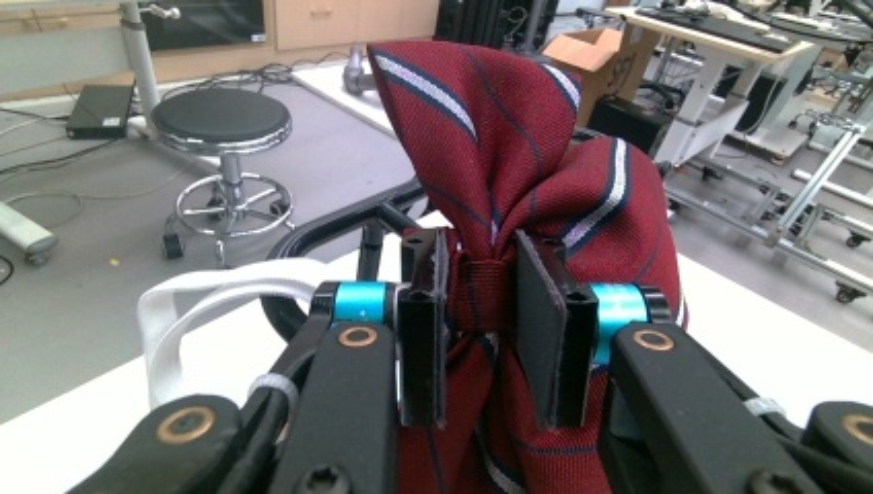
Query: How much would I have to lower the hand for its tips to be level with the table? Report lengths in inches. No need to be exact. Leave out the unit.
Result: 8
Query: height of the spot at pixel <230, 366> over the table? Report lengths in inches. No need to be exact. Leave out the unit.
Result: 0
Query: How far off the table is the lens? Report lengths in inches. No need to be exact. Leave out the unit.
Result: 11
